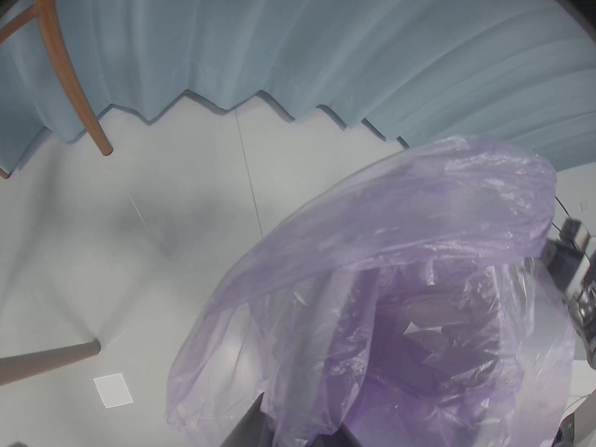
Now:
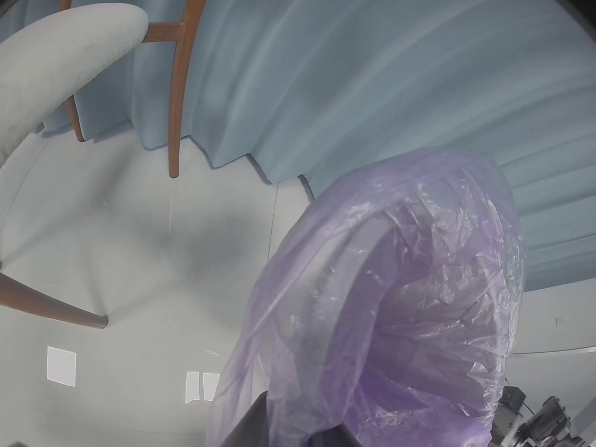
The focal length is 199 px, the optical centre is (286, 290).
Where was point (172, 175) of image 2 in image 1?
[106, 153]
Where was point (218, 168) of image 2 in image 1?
[155, 120]
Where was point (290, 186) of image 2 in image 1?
[251, 108]
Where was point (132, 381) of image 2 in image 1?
[152, 397]
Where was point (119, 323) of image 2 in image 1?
[112, 341]
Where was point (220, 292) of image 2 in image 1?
[210, 259]
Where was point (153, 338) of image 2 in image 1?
[154, 341]
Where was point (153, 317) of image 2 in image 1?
[144, 319]
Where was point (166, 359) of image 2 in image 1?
[177, 360]
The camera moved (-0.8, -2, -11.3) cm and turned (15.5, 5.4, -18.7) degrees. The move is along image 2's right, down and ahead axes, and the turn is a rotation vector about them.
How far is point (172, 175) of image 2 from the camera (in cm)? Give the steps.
Match in image 1: (106, 153)
Lens distortion: too large to triangulate
Depth ≈ 44.6 cm
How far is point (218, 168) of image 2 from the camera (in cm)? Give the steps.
Match in image 1: (155, 120)
Lens distortion: too large to triangulate
Depth ≈ 52.7 cm
